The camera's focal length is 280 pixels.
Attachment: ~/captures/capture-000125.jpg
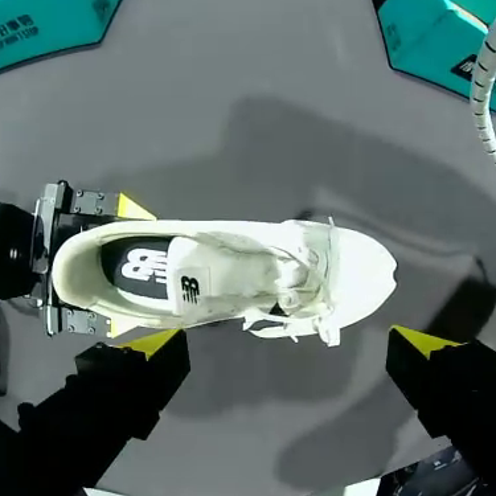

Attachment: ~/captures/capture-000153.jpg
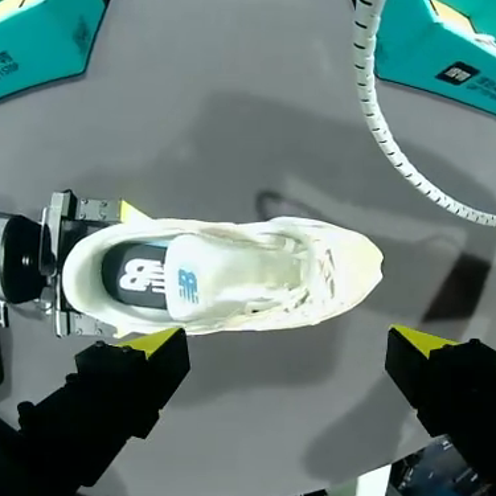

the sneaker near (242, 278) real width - 8.1 centimetres
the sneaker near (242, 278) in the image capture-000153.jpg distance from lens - 20.8 centimetres
